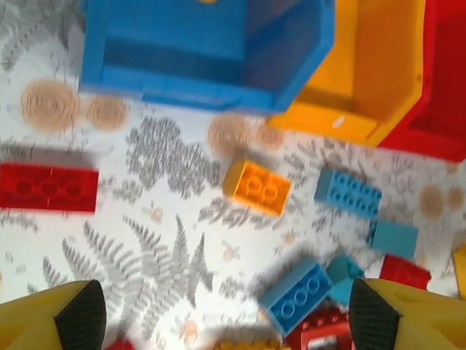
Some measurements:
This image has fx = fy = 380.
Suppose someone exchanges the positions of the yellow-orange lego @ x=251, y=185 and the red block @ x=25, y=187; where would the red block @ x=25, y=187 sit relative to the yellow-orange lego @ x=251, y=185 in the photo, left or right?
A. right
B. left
A. right
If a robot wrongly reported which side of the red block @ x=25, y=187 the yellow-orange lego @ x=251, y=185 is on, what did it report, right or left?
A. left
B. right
A. left
